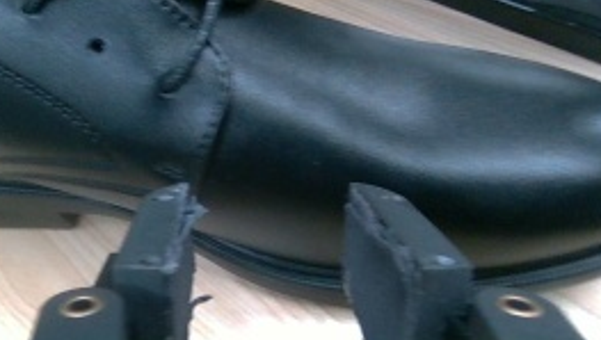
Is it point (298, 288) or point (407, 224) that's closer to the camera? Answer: Point (407, 224)
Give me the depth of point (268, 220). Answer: About 14.3 centimetres
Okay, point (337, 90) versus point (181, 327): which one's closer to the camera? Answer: Point (181, 327)
